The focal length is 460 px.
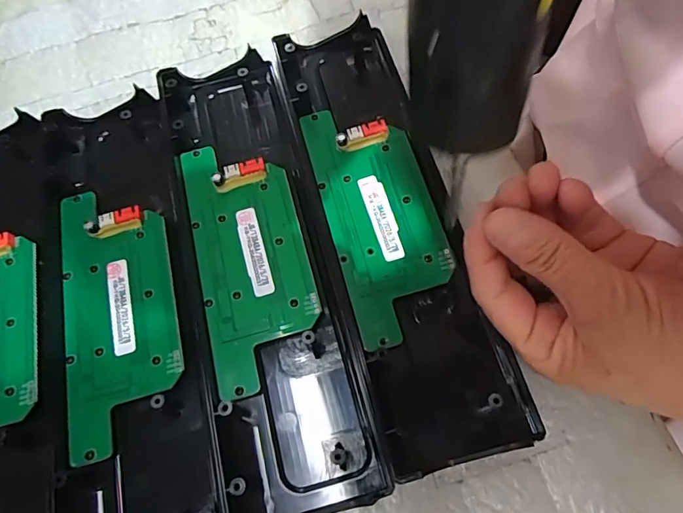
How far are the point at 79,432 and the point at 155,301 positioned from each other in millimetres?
65

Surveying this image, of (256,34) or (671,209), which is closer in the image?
(671,209)

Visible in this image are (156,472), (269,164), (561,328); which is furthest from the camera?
(269,164)

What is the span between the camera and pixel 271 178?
0.823ft

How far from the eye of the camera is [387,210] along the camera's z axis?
0.240 metres

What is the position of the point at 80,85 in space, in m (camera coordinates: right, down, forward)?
(-0.168, -0.110, 0.299)

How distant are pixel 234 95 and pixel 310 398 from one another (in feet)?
0.613

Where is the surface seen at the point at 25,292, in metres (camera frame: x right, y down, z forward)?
(-0.161, 0.018, 0.236)

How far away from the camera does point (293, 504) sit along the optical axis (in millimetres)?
196

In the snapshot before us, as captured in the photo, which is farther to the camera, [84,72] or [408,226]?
[84,72]

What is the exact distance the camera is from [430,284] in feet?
0.734

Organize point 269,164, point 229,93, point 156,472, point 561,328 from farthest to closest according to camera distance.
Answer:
point 229,93 > point 269,164 > point 156,472 > point 561,328

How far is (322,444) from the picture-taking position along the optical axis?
207 millimetres

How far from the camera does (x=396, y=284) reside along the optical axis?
0.225m

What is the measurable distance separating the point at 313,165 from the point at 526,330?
0.137 metres

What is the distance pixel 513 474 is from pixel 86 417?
191 mm

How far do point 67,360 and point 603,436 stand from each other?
24.6cm

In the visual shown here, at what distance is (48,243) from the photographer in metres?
0.247

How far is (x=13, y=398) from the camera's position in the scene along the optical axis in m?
0.214

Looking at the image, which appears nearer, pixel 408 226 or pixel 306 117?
pixel 408 226

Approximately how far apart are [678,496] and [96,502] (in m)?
0.245

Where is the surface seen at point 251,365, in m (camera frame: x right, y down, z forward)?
(-0.042, 0.050, 0.215)

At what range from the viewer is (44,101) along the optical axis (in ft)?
0.967
